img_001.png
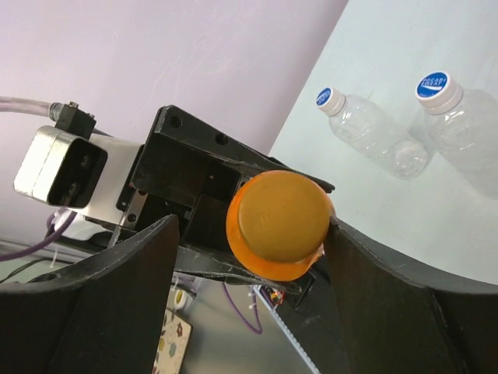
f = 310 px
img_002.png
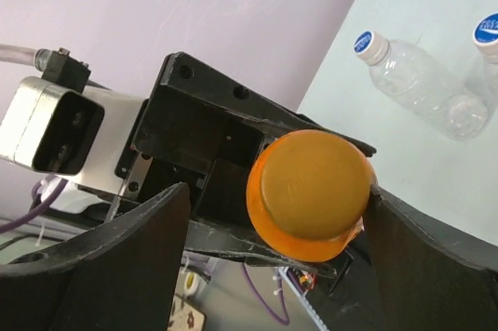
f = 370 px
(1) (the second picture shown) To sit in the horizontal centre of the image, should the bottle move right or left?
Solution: left
